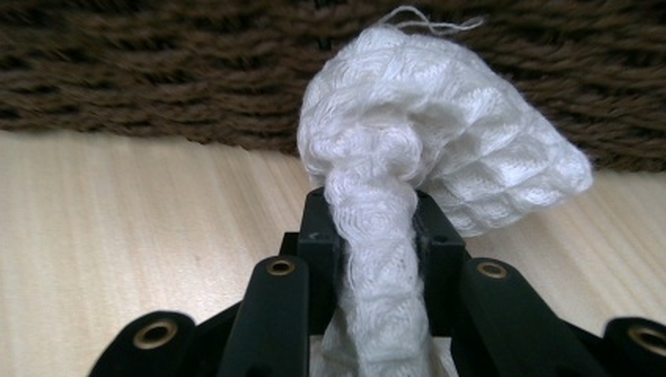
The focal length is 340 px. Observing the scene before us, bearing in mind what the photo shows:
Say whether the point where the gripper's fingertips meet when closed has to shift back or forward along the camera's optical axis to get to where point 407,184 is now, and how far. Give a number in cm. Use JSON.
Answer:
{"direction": "back", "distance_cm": 3.6}

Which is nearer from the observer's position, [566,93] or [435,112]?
[435,112]

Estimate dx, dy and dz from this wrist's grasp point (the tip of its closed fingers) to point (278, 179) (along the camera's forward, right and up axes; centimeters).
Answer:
(2.2, -3.0, 1.0)

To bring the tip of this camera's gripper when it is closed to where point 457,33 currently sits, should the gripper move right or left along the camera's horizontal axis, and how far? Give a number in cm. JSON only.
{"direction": "right", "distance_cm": 2.1}

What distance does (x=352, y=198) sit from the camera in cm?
7.2

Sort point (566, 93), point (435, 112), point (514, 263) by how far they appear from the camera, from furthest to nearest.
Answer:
1. point (514, 263)
2. point (566, 93)
3. point (435, 112)

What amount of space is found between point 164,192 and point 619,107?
0.155m

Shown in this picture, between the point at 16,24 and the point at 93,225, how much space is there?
0.071 metres

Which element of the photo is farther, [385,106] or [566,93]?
[566,93]

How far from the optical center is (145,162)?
0.138 m

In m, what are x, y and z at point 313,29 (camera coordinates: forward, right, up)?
(0.081, -0.005, 0.038)

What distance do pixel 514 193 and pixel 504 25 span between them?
3.9 cm

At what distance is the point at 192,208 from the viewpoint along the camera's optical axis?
13.0 cm

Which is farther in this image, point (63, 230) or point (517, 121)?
point (63, 230)

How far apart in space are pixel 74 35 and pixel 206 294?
3.33 inches

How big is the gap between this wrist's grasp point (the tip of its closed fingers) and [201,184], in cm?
6.4

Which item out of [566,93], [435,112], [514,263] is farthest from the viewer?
[514,263]

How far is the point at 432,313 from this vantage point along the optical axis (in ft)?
0.224

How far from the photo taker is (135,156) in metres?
0.139

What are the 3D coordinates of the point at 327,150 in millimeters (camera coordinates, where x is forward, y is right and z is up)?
(74, -1, 8)

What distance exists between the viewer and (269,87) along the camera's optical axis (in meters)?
0.101

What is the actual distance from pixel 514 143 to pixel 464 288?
32mm

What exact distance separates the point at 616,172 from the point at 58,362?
0.213 m

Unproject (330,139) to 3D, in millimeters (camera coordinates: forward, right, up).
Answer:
(73, 0, 11)

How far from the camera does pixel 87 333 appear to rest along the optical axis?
11.3cm

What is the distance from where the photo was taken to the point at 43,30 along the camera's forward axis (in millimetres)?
84

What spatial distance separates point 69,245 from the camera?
12.4cm
